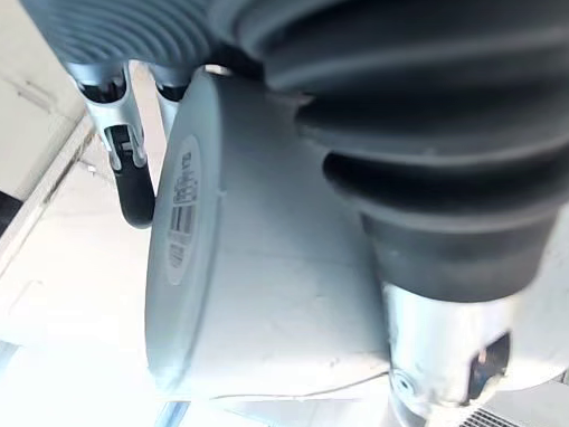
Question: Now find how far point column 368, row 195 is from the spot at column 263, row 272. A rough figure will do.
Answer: 3 centimeters

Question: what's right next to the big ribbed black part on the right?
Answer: a rounded object with an oval label

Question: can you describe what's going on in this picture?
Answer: it's a close-up from a robot hand, with ribbed dark sleeves and shiny metal joints filling the top and right. a big, smooth, rounded object with an oval marking on its flat end sits between the fingers. the background is very bright and washed out.

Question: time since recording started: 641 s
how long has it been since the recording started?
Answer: 641 s

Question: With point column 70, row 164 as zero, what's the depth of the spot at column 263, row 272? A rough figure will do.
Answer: -128 centimeters

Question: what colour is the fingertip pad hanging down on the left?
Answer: the fingertip pad is black.

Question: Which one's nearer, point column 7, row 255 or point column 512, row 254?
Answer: point column 512, row 254

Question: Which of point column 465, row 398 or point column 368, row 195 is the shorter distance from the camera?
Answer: point column 368, row 195

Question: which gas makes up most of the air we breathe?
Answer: nitrogen

